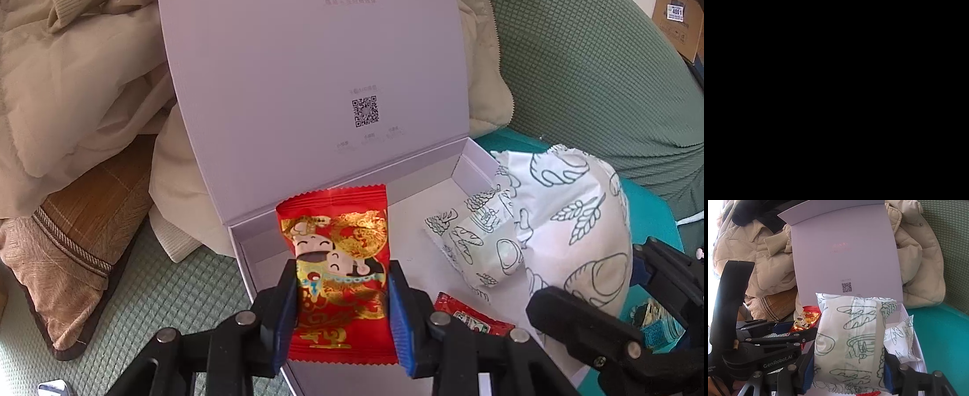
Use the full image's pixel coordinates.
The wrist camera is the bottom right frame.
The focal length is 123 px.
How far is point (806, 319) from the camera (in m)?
0.190
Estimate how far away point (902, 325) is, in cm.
18.1
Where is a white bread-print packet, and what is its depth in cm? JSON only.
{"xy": [850, 343], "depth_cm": 8.7}
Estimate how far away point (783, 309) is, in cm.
34.5
